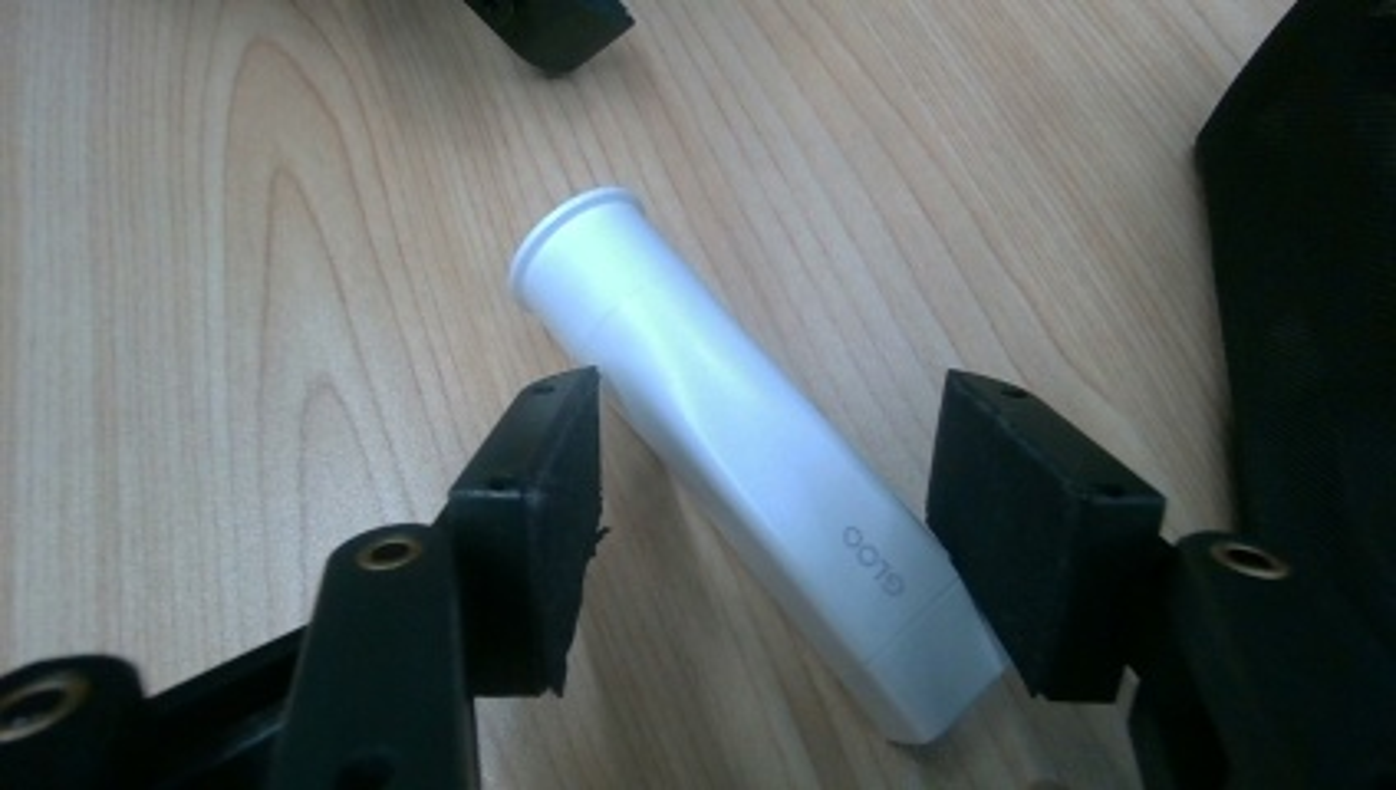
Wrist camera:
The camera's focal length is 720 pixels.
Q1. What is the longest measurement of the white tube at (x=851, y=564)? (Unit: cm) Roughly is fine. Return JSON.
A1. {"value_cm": 9}

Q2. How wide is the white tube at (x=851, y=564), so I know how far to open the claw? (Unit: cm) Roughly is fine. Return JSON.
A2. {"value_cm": 2}

